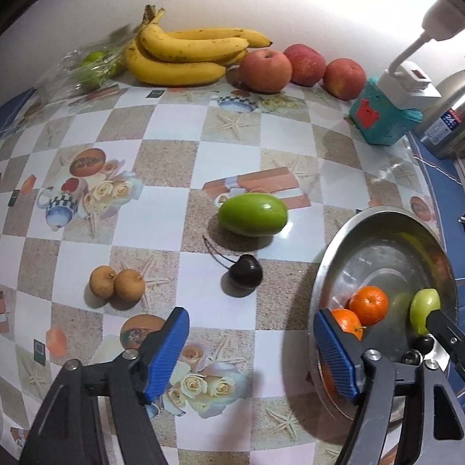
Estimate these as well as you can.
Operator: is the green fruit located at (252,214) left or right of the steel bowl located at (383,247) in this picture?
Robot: left
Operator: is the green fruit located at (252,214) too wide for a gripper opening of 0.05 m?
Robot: nope
